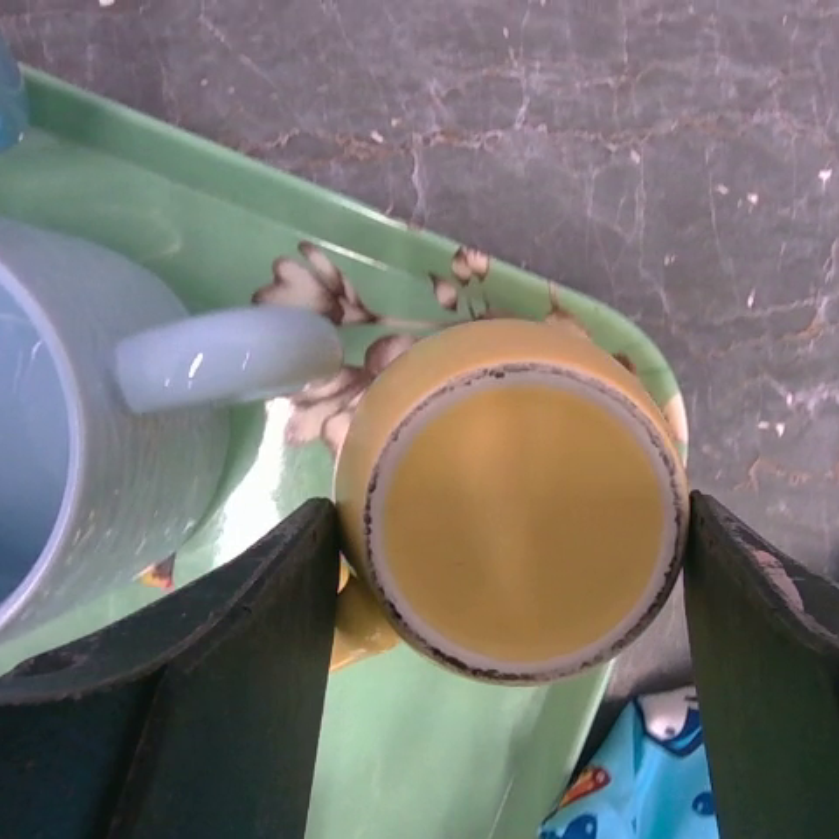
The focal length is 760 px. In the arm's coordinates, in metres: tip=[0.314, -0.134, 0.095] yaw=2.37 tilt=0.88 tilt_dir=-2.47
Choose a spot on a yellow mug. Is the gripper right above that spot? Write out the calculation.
Yellow mug: pixel (513, 490)
Where the gripper would land: (512, 516)
Gap right in the image ≈ -0.004 m
Gap up in the image ≈ 0.009 m
Image right, in the arm's axes = (cos(yaw), sin(yaw)) = (cos(2.37), sin(2.37)) = (-0.717, 0.697)
Image up, in the arm's axes = (-sin(yaw), cos(yaw)) = (-0.697, -0.717)
Move = gap right × image right + gap up × image up = -0.004 × (-0.717, 0.697) + 0.009 × (-0.697, -0.717) = (-0.003, -0.009) m
Goal = tip + move = (0.314, -0.134) + (-0.003, -0.009) = (0.311, -0.143) m
Length of the move = √((-0.003)² + (-0.009)²) = 0.009 m
Lined up (within 0.02 m)? 0.009 < 0.02, so yes
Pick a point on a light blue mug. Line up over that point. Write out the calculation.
Light blue mug: pixel (2, 385)
Where the gripper would land: (512, 516)
Gap right in the image ≈ -0.131 m
Gap up in the image ≈ 0.029 m
Image right, in the arm's axes = (cos(yaw), sin(yaw)) = (cos(2.37), sin(2.37)) = (-0.717, 0.697)
Image up, in the arm's axes = (-sin(yaw), cos(yaw)) = (-0.697, -0.717)
Move = gap right × image right + gap up × image up = -0.131 × (-0.717, 0.697) + 0.029 × (-0.697, -0.717) = (0.074, -0.112) m
Goal = tip + move = (0.314, -0.134) + (0.074, -0.112) = (0.388, -0.246) m
Length of the move = √(0.074² + (-0.112)²) = 0.134 m
Lined up before the move (within 0.02 m)? 0.134 ≥ 0.02, so no
